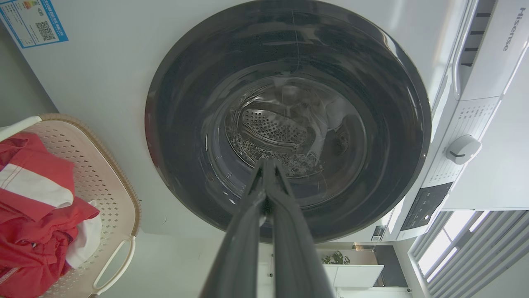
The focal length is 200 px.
(1) how far apart the basket at (x=68, y=139) and the red garment at (x=50, y=195)
[centimetres]
Solution: Approx. 10 centimetres.
(2) Hey, how wide's the white cloth at (x=83, y=246), in centimetres?
Solution: Approx. 5 centimetres.
(3) Is the white cloth at (x=83, y=246) or is the red garment at (x=50, y=195) the farther one from the camera?
Solution: The white cloth.
